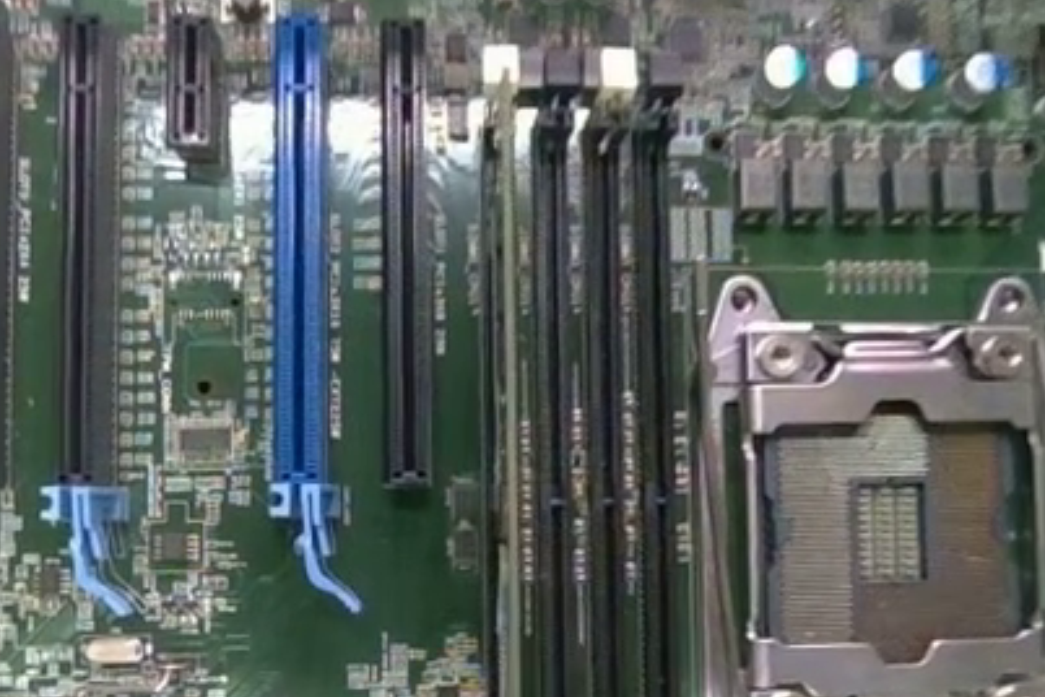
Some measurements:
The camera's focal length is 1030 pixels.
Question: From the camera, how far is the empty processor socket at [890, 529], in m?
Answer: 0.204 meters

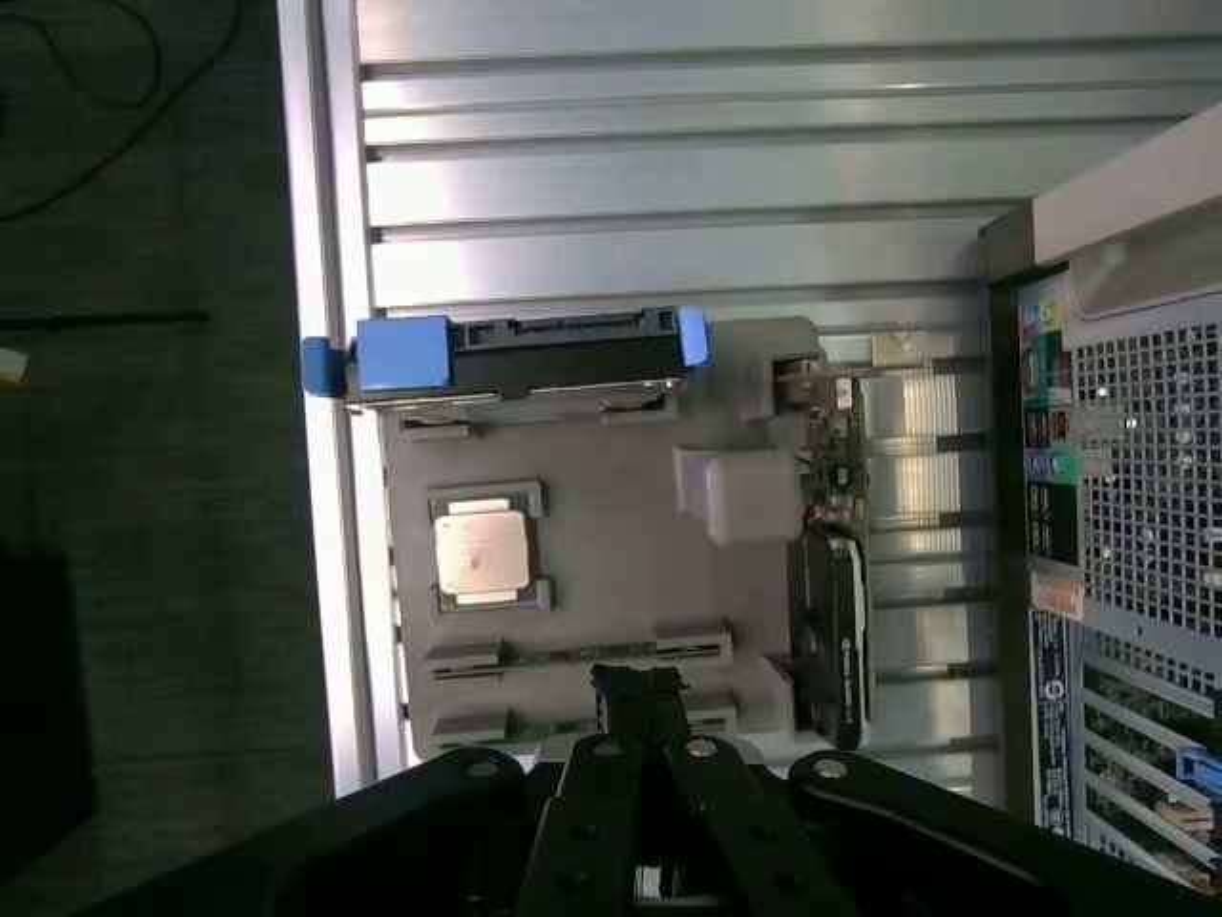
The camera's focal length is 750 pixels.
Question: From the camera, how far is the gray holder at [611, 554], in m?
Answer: 0.370 meters

